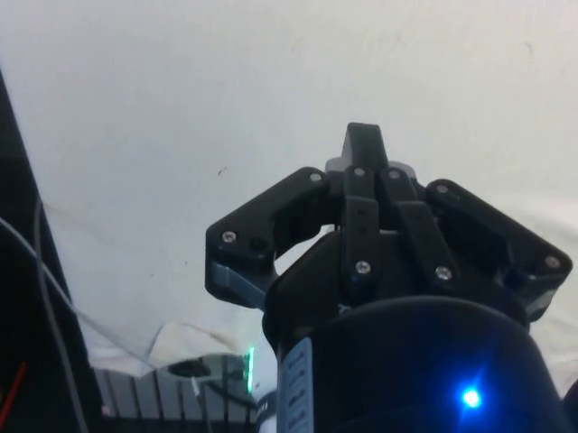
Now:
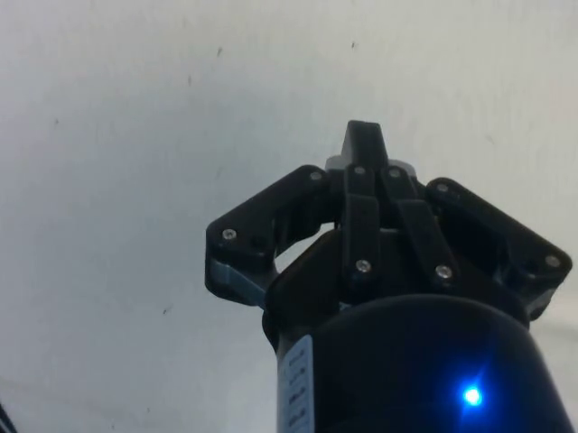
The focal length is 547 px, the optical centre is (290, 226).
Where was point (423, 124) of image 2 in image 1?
[479, 22]
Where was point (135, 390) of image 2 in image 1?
[179, 243]
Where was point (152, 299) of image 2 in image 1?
[212, 159]
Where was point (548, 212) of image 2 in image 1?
[564, 118]
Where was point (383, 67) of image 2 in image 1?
out of view
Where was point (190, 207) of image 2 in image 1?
[263, 75]
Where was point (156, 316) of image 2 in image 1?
[212, 175]
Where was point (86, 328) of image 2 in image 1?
[148, 179]
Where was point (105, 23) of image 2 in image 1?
out of view
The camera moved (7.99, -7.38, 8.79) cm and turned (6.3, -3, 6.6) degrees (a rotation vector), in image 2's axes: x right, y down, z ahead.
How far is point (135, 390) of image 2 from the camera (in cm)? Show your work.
In image 1: (179, 243)
Lens distortion: small
Without the rotation = (179, 243) rotated by (-6.3, 3, -6.6) degrees = (214, 314)
Shift in x = 214 - 135 = 79 px
Pixels from centre = 214 - 290 = -76 px
Depth = (focal length · move right - pixels from centre · move ahead) / shift = (547 · 7.99 - (-76) · 8.79) / 79 = (4370.53 - (-668.04)) / 79 = 5038.57 / 79 = 63.8 cm
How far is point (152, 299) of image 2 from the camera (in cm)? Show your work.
In image 1: (212, 159)
Lens distortion: small
Without the rotation = (212, 159) rotated by (-6.3, 3, -6.6) degrees = (238, 227)
Shift in x = 238 - 152 = 86 px
Pixels from centre = 238 - 290 = -52 px
Depth = (focal length · move right - pixels from centre · move ahead) / shift = (547 · 7.99 - (-52) · 8.79) / 86 = (4370.53 - (-457.08)) / 86 = 4827.61 / 86 = 56.1 cm
